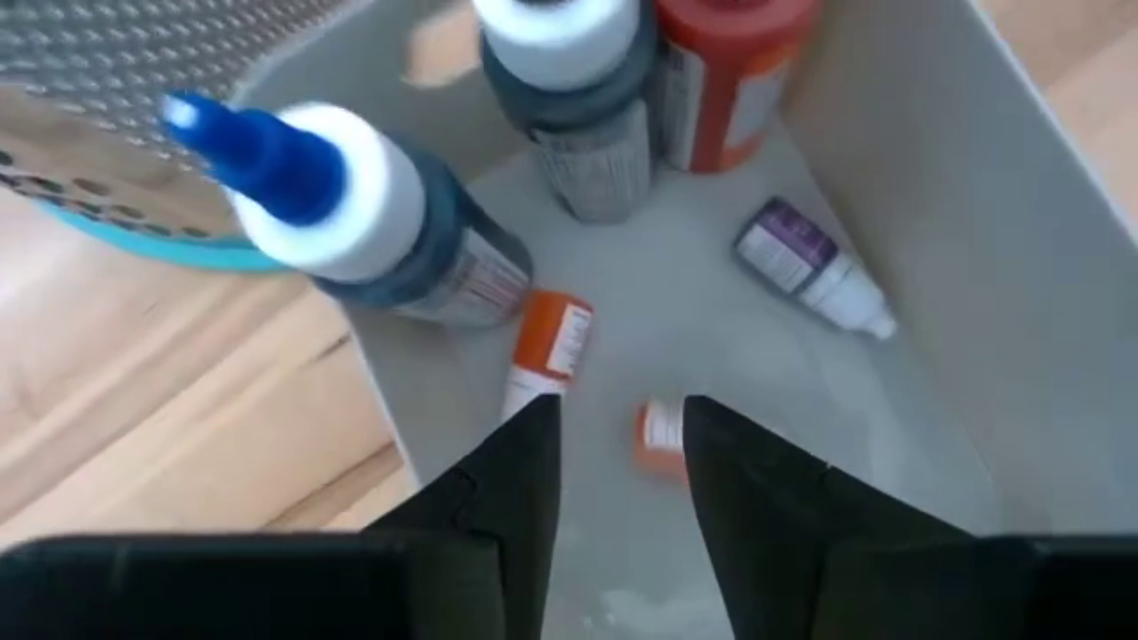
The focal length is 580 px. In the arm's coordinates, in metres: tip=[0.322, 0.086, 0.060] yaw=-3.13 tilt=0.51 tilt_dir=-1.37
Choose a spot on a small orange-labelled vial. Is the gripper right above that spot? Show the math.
Small orange-labelled vial: pixel (662, 436)
Where the gripper would land: (631, 422)
Error right in the picture: about 0.008 m
Error up in the picture: about -0.004 m
Picture right, in the arm's axes = (cos(yaw), sin(yaw)) = (cos(-3.13), sin(-3.13)) = (-1.000, -0.012)
Picture up, in the arm's axes = (-sin(yaw), cos(yaw)) = (0.012, -1.000)
Move = error right * picture right + error up * picture up = 0.008 * (-1.000, -0.012) + (-0.004) * (0.012, -1.000) = (-0.008, 0.004) m
New position = tip + move = (0.322, 0.086) + (-0.008, 0.004) = (0.314, 0.090) m
Length of the move = sqrt((-0.008)^2 + 0.004^2) = 0.009 m
Lined up (within 0.02 m)? 0.009 < 0.02, so yes
